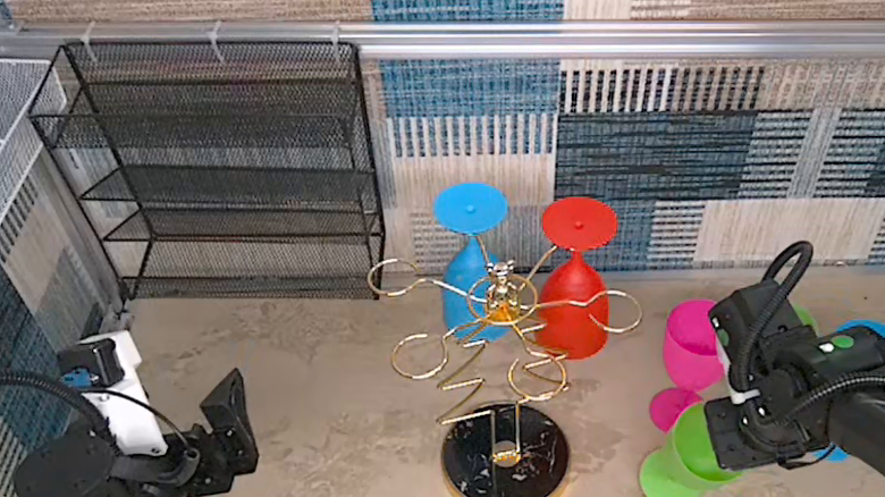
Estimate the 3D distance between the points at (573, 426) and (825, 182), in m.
0.480
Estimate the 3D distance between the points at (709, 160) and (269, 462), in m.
0.682
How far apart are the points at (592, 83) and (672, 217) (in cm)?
24.6
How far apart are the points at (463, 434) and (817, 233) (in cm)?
59.7
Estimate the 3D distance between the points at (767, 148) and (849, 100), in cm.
11.0
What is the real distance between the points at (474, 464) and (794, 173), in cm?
58.3
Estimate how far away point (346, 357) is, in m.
1.151
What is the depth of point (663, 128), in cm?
109.0
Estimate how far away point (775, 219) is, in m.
1.209
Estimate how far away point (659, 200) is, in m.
1.174
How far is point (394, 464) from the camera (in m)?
1.040
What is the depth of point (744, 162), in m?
1.135
